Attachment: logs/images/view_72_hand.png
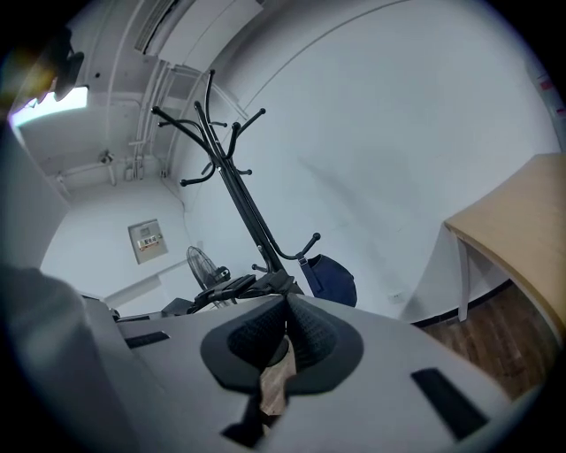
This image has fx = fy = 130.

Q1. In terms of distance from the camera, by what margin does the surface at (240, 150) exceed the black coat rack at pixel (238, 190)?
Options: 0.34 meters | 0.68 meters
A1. 0.68 meters

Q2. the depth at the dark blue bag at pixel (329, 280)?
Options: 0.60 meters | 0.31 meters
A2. 0.31 meters

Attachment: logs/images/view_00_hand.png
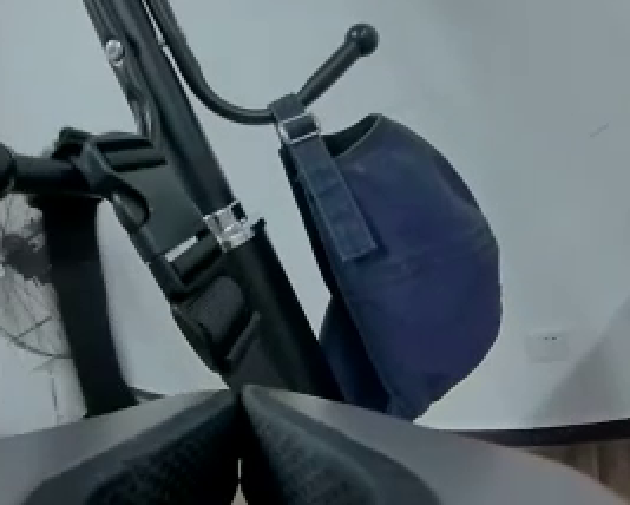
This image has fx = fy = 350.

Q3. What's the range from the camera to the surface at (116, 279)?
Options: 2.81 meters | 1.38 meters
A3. 1.38 meters

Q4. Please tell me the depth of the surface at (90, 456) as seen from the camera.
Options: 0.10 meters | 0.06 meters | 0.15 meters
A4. 0.06 meters

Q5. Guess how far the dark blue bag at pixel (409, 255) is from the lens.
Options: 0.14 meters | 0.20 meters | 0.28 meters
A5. 0.20 meters

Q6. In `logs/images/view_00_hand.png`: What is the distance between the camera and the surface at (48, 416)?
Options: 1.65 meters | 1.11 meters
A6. 1.65 meters

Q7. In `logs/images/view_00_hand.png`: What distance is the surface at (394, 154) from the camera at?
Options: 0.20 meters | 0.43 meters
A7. 0.20 meters

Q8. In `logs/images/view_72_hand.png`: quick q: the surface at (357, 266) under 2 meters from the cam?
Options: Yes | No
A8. Yes

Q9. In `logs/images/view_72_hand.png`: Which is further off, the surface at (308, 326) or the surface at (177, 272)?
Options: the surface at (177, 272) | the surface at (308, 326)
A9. the surface at (177, 272)

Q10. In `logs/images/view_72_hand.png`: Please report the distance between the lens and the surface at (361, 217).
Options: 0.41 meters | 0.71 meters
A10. 0.71 meters

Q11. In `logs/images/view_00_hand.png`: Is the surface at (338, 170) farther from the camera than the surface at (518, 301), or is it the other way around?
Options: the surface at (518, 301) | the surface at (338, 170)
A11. the surface at (518, 301)

